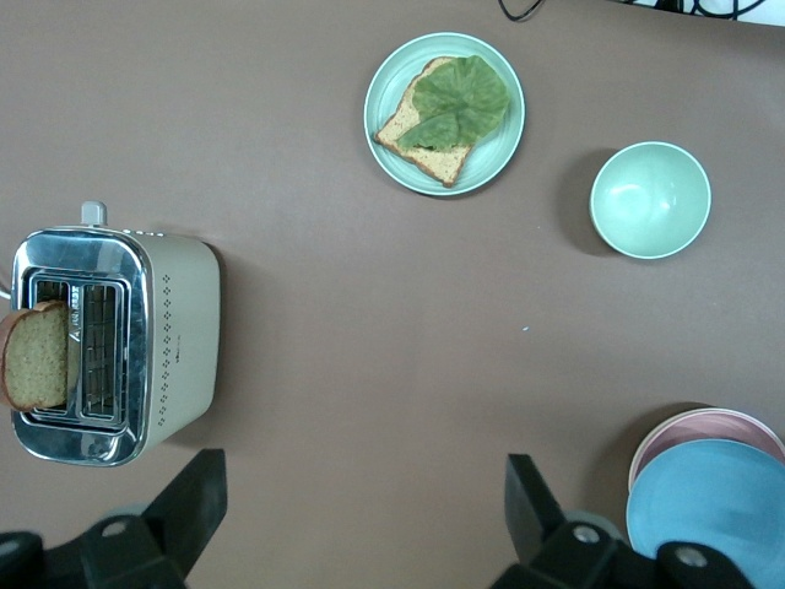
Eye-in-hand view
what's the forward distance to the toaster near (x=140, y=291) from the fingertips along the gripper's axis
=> about 31.8 cm
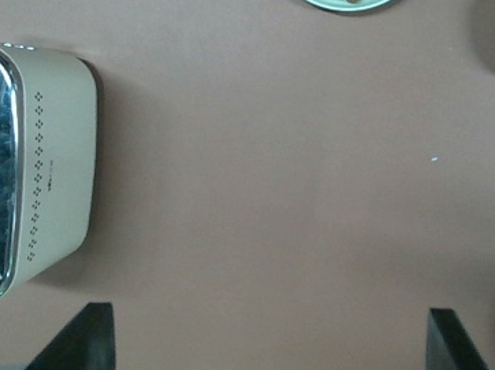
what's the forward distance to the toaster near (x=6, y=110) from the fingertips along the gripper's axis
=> about 31.9 cm
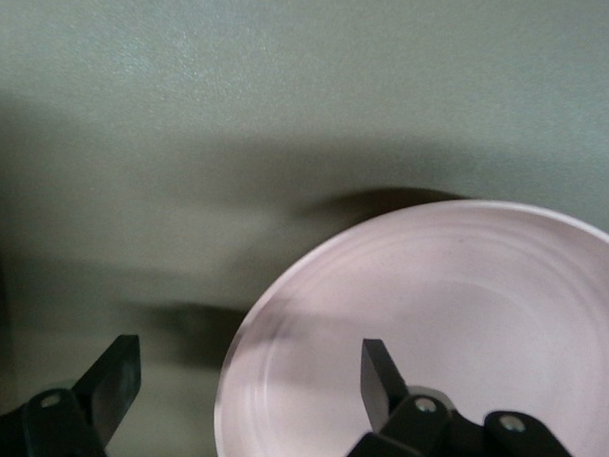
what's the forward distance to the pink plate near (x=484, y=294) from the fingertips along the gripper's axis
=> about 1.8 cm
